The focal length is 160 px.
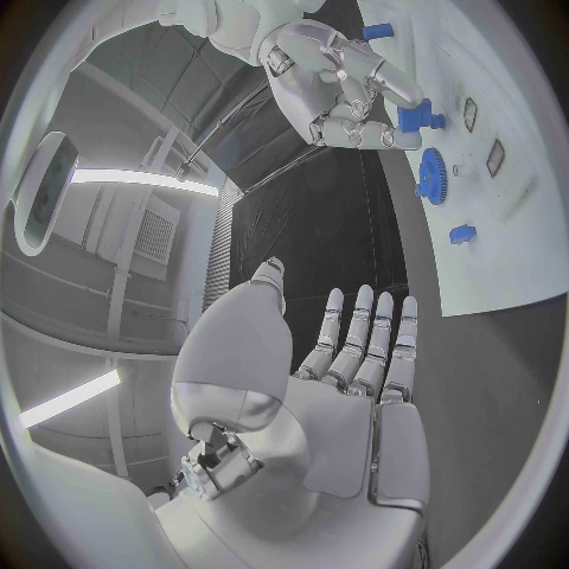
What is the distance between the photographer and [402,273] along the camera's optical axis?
60.9cm

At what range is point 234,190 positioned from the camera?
177.3 centimetres

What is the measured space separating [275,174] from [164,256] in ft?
6.69

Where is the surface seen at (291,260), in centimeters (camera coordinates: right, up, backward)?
(3.4, 13.9, -106.7)

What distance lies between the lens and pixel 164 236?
209.1 centimetres

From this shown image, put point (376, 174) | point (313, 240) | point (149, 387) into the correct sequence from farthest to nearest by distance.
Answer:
point (149, 387) → point (313, 240) → point (376, 174)

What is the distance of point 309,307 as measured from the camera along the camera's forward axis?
931 millimetres

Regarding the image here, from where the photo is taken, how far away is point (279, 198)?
122.4cm

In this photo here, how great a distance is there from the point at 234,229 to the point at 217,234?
15.11 inches

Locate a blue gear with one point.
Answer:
(430, 176)

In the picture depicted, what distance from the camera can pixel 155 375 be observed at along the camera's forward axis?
1.83 m

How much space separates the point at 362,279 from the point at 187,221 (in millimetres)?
2729

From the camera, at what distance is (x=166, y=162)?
6.712 ft

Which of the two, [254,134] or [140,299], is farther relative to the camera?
[140,299]

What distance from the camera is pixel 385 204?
671mm

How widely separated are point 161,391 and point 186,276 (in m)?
1.53

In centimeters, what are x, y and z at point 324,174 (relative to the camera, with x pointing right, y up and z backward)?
(25.3, 58.9, -95.9)

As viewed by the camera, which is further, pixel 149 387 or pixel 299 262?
pixel 149 387
